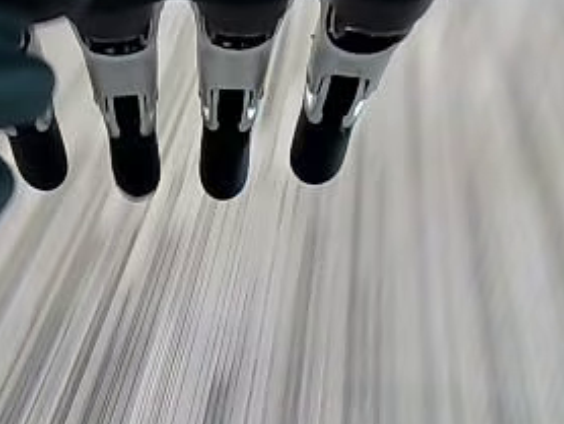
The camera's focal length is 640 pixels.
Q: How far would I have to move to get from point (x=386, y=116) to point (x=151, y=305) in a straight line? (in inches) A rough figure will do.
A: 15 inches
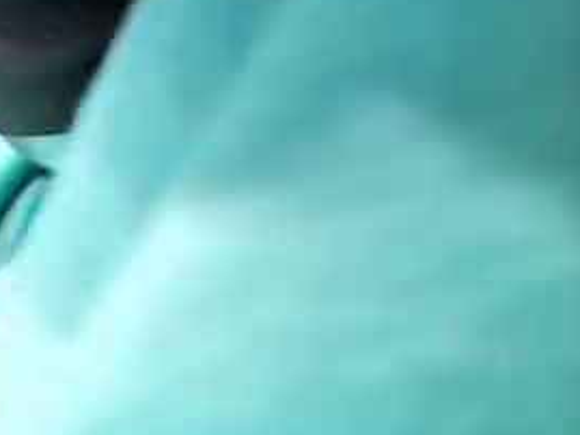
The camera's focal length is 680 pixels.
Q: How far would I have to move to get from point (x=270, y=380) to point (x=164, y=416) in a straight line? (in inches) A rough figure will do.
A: 1 inch
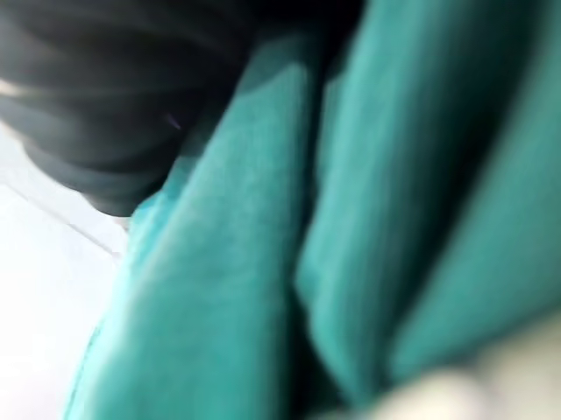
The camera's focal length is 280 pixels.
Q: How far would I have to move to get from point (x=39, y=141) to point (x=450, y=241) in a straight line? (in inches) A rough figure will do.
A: 4 inches
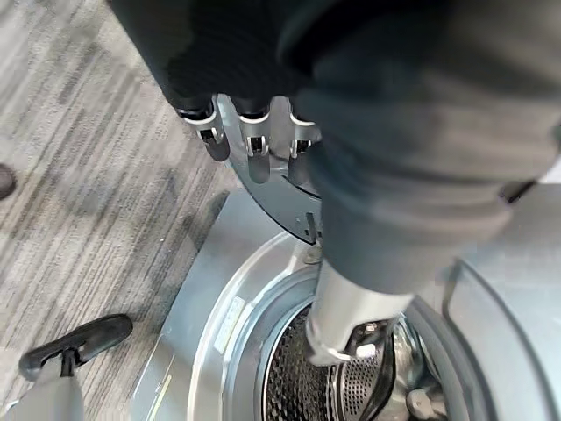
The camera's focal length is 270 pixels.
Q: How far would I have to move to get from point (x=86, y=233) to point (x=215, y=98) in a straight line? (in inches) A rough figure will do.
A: 20 inches
